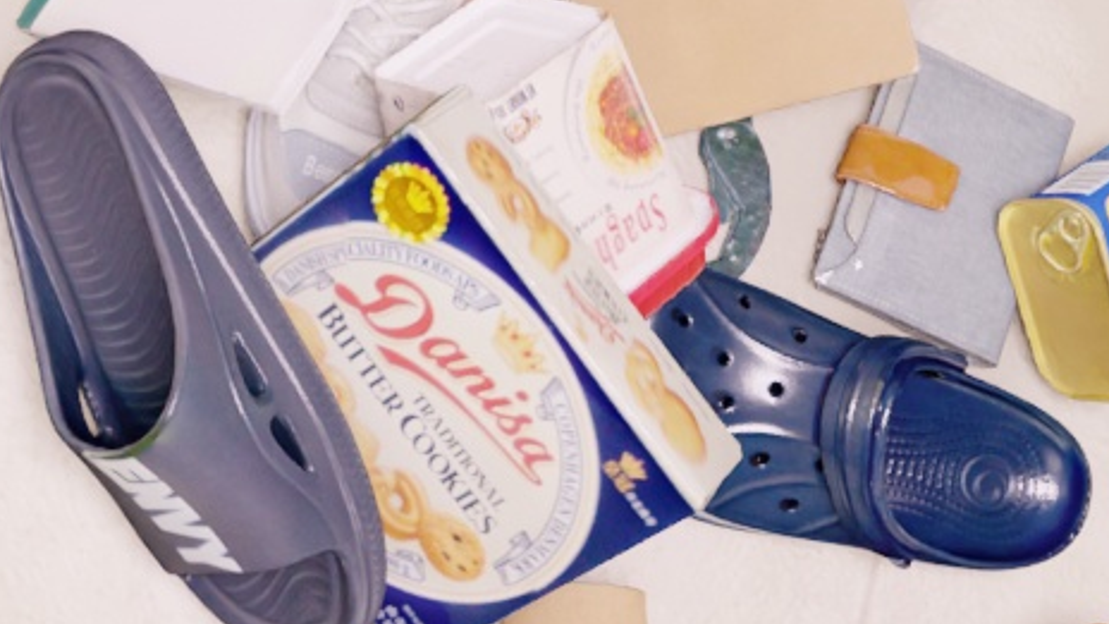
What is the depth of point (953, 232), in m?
1.01
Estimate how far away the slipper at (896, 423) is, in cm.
96.2
